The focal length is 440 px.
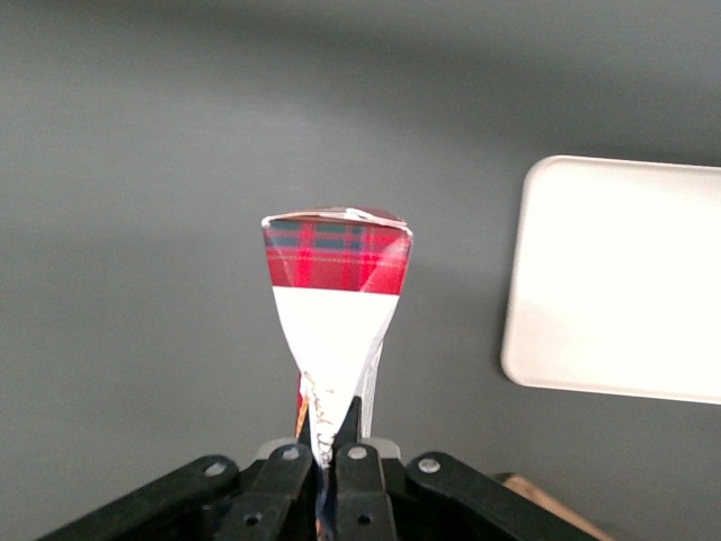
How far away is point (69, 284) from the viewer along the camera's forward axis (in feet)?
1.756

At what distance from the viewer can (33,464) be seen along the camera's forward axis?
0.581m

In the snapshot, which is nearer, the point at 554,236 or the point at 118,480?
the point at 554,236

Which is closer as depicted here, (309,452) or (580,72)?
(309,452)

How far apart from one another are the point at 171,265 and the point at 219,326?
0.303ft

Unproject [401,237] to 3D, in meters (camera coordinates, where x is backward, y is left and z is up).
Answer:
(-0.139, -0.012, 0.012)

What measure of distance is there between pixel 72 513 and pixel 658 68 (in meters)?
0.899

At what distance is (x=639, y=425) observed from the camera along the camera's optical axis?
1.720 feet

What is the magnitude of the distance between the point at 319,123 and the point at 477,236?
0.219 meters

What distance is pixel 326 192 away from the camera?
500 millimetres

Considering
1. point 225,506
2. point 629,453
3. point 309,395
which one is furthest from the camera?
point 629,453

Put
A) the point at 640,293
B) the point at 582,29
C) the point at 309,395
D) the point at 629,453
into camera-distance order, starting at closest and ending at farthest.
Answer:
the point at 309,395 → the point at 582,29 → the point at 640,293 → the point at 629,453

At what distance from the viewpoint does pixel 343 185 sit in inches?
19.59

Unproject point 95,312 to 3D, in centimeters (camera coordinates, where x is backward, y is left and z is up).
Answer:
(-54.0, 33.4, -4.5)

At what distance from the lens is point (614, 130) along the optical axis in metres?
0.472

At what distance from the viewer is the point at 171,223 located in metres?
0.516

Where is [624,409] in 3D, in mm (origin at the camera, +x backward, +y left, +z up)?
(-522, -314, -160)

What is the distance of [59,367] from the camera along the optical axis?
555 millimetres

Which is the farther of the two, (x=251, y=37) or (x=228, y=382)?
(x=228, y=382)

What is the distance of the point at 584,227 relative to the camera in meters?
0.489

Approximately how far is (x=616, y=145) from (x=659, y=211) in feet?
0.288

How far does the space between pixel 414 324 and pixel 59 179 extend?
45.4 cm

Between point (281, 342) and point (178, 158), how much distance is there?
9.68 inches
